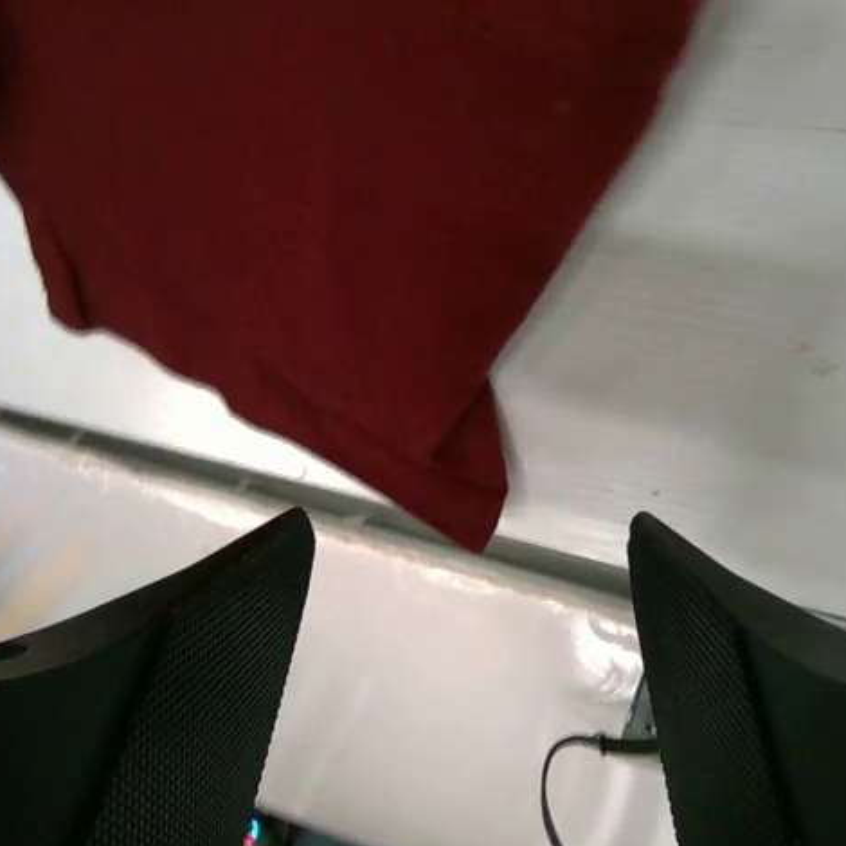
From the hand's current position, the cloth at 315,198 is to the left.
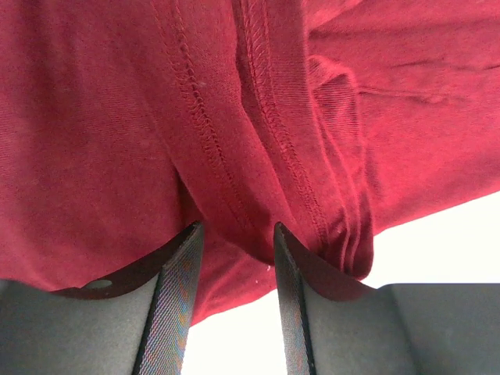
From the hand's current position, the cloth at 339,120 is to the right.
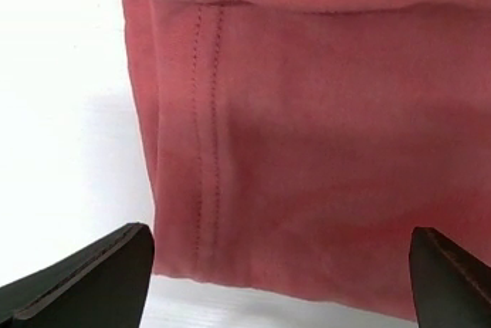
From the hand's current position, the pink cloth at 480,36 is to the right.
